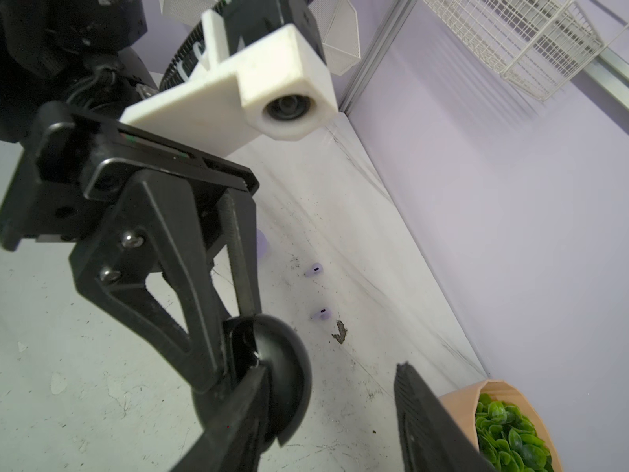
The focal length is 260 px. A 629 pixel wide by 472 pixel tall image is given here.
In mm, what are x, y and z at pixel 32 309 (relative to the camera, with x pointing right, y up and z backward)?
(-274, -66, -276)

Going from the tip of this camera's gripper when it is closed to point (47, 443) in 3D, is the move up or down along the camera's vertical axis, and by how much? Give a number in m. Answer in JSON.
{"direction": "down", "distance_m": 0.114}

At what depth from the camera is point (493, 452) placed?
0.29 m

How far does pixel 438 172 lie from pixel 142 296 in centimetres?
58.4

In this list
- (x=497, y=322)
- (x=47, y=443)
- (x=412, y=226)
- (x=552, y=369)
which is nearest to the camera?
(x=47, y=443)

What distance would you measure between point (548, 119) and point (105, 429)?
0.68 meters

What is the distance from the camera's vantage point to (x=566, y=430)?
1.354ft

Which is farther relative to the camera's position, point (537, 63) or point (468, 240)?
point (468, 240)

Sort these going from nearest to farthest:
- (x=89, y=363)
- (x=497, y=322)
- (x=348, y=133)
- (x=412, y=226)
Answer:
(x=89, y=363)
(x=497, y=322)
(x=412, y=226)
(x=348, y=133)

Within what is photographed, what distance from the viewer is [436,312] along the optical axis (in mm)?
510

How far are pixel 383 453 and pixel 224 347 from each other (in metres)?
0.35

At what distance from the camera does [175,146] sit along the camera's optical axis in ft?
0.43

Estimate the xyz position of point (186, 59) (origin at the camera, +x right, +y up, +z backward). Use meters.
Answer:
(-0.061, 0.080, -0.129)

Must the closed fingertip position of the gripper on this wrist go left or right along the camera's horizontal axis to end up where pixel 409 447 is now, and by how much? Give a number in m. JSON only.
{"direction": "right", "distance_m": 0.025}

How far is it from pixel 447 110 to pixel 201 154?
0.56m

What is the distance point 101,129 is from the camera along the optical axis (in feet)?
0.34

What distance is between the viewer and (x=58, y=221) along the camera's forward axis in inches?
4.42

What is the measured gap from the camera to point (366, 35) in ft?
2.10

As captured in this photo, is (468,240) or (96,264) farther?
(468,240)

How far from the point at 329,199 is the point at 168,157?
436 millimetres

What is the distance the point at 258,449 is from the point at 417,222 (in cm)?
60.0

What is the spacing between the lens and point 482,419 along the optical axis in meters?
0.32

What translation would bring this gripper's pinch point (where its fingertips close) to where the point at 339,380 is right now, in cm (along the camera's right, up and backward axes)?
(3.1, -13.8, -27.2)

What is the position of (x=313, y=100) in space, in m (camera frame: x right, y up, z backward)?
(0.000, 0.050, -0.102)

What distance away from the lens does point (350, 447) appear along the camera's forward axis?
33.3 cm

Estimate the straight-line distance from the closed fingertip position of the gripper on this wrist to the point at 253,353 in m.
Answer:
0.03

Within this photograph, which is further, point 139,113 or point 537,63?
point 537,63
